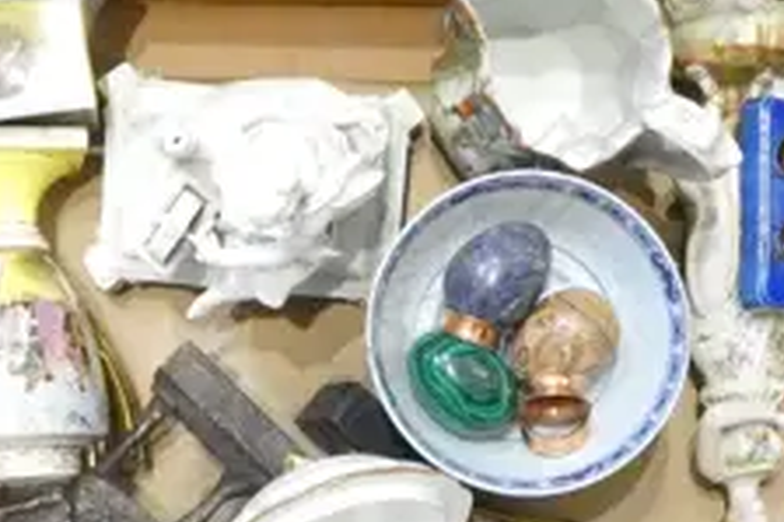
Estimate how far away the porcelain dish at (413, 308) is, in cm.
67.0
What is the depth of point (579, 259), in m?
0.642
